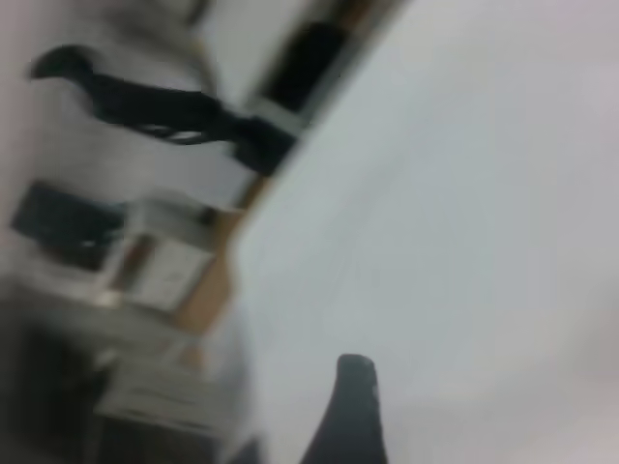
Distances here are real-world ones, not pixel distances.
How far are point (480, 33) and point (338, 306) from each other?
274 millimetres

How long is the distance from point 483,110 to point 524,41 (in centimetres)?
6.2

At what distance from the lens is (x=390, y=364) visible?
0.439 m

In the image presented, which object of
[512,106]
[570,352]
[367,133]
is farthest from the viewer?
[367,133]

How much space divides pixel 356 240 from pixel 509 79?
19.0cm

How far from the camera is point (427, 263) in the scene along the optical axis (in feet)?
1.479

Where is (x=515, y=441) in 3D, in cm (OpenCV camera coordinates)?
(11.5, 11.1, 32.4)

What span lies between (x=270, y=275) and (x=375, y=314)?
8.70 inches

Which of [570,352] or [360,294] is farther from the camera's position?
[360,294]

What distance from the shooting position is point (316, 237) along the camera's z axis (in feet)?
2.034

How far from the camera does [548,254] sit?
36.1cm

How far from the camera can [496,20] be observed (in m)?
0.510

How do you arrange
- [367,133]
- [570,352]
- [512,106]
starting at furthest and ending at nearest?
[367,133] → [512,106] → [570,352]

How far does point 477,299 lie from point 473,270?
2.3cm

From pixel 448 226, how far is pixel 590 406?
182 mm

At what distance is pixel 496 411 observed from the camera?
0.342 m

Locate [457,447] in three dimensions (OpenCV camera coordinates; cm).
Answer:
(9.2, 12.6, 35.7)

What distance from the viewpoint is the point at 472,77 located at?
1.660 feet

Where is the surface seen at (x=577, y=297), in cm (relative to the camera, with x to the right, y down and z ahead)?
(15.2, 3.3, 33.0)

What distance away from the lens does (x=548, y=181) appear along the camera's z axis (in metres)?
0.388

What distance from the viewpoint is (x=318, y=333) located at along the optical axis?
1.776 ft

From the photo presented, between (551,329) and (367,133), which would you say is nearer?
(551,329)

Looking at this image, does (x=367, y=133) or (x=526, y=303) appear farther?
(x=367, y=133)
